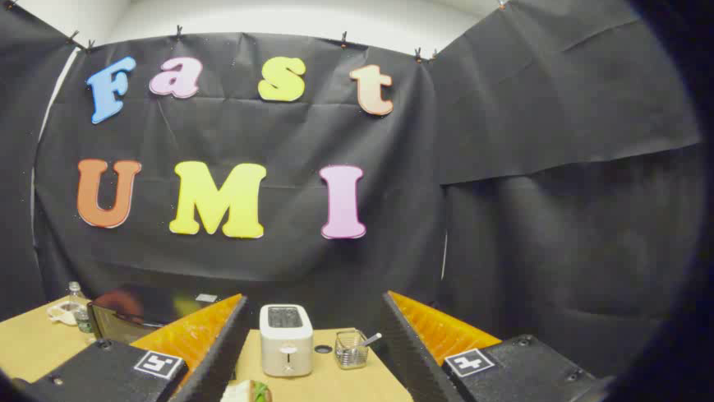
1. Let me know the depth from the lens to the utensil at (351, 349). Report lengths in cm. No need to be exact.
58
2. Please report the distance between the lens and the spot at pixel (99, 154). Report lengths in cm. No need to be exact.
63
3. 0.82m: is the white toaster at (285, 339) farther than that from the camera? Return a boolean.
false
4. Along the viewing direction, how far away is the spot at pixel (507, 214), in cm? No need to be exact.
75
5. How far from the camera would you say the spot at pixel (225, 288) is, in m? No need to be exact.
0.82
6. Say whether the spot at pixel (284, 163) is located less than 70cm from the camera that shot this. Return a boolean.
false
